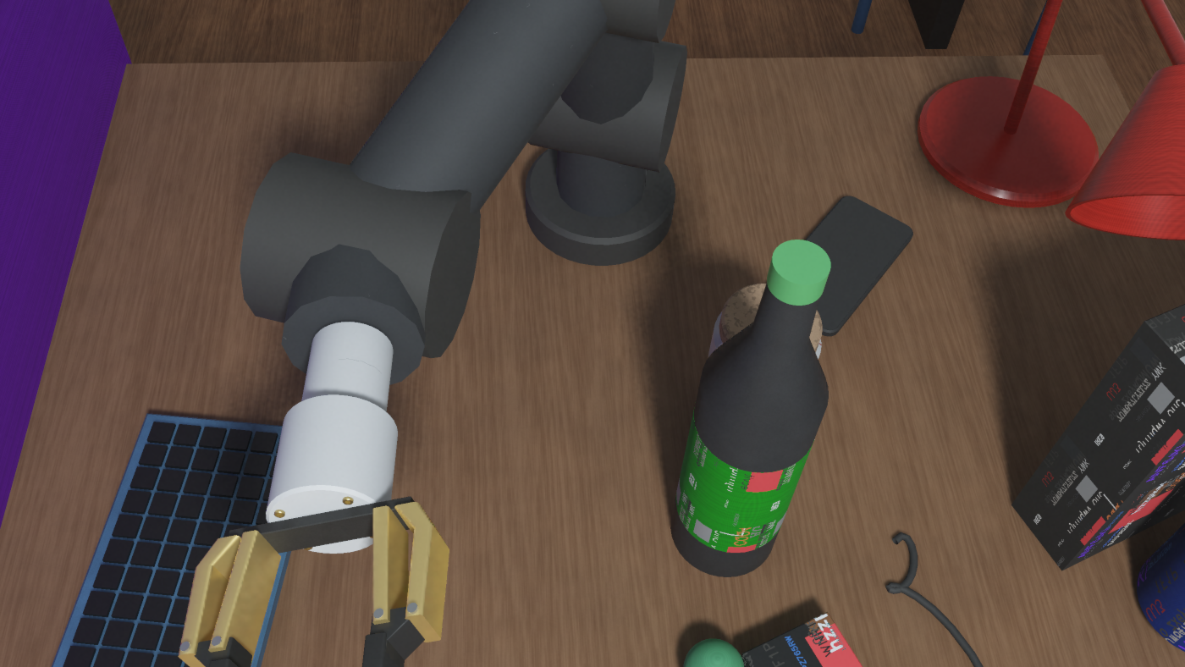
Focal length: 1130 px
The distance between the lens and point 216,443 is 82.3 cm.
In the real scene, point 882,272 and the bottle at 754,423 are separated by 36.7 cm, point to point.
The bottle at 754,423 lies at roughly 64.1 cm from the camera.
